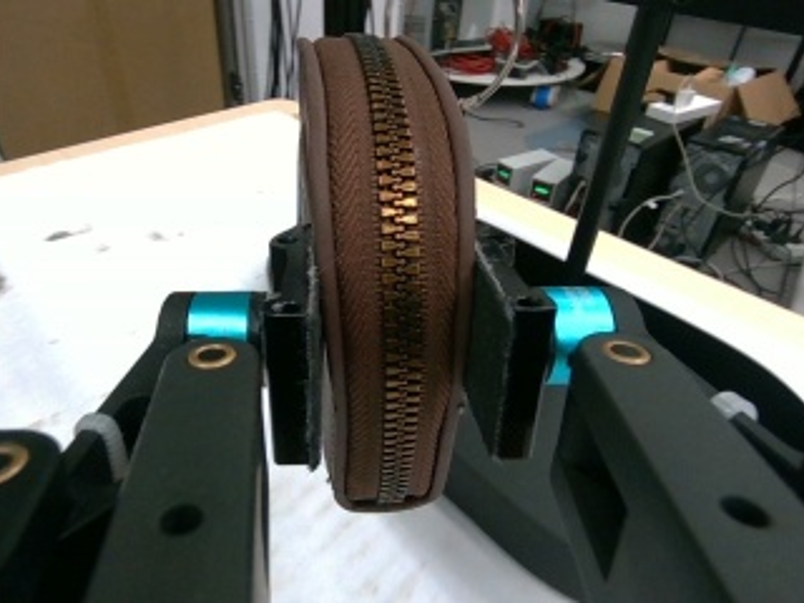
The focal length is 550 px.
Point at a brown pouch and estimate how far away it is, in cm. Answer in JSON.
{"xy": [385, 179], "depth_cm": 9.3}
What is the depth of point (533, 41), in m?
2.911
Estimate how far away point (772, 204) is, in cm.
179.7
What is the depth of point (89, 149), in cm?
53.9
